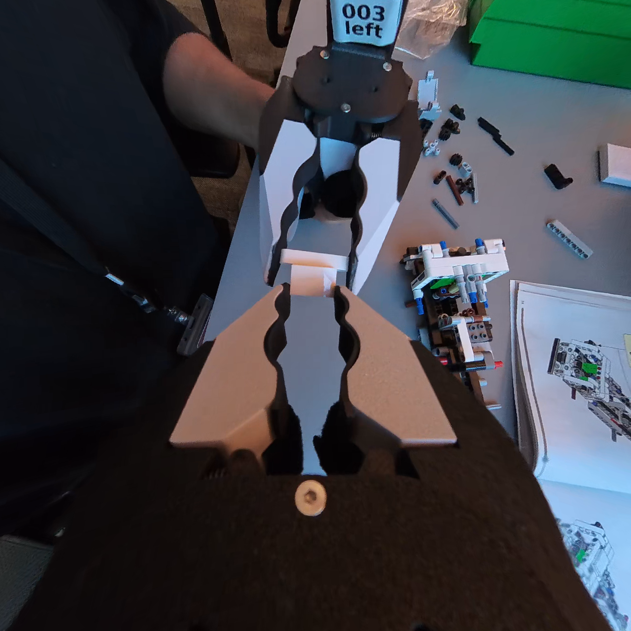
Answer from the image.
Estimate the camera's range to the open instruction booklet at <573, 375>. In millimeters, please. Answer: 258 millimeters.
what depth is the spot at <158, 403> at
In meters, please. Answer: 0.072 meters.
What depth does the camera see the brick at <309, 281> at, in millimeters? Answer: 140 millimeters.
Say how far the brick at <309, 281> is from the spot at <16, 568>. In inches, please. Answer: 15.5 inches.
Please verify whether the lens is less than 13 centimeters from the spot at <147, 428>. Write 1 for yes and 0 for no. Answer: 1
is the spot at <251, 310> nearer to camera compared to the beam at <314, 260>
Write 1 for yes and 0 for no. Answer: 1
